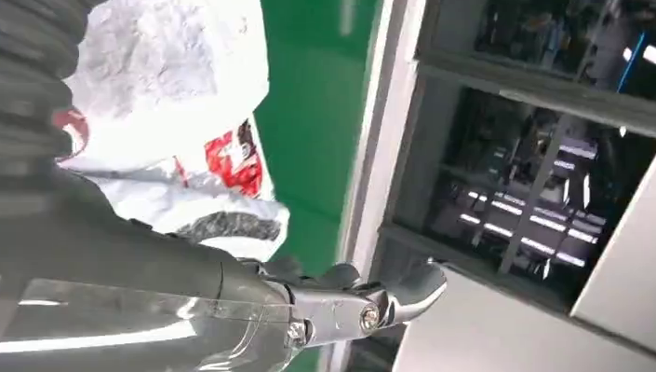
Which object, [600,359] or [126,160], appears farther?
[600,359]

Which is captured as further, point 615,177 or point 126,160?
point 615,177

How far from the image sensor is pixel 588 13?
207.8 centimetres

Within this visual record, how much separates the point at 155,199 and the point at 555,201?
2622 millimetres

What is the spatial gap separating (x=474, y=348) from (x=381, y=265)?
33.42 inches

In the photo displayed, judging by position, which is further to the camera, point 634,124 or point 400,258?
point 400,258

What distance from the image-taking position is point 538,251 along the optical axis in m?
2.556

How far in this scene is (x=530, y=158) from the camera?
7.986ft

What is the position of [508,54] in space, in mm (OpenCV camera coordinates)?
(1060, -771, 2295)

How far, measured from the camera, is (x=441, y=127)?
8.634 ft

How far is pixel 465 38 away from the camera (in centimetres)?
237.3

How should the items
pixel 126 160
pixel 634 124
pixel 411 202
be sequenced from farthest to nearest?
pixel 411 202 > pixel 634 124 > pixel 126 160

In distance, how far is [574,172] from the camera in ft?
7.654

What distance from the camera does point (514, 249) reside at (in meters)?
2.620

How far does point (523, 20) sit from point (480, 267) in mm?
1578

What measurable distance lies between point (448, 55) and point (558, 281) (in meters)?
1.606

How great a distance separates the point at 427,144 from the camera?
270.4 cm

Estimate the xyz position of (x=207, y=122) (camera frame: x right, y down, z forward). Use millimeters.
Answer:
(-103, -54, 347)

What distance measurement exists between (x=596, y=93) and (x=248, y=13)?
233.5cm

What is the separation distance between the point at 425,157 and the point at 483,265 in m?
0.840

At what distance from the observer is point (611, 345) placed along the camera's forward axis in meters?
2.344

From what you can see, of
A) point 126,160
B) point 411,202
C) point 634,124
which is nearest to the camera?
point 126,160

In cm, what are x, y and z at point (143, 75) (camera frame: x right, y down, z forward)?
(-13.1, -7.9, 28.8)
